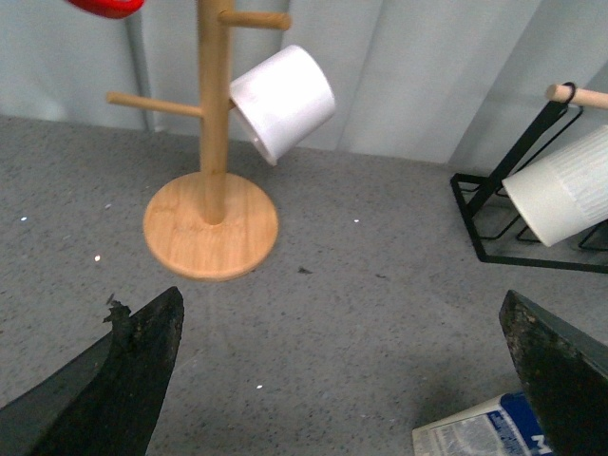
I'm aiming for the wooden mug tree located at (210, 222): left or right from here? left
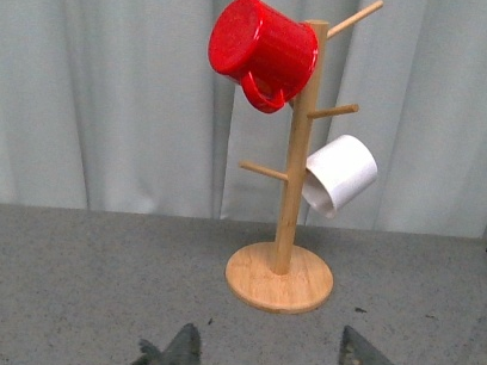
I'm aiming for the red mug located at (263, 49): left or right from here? right
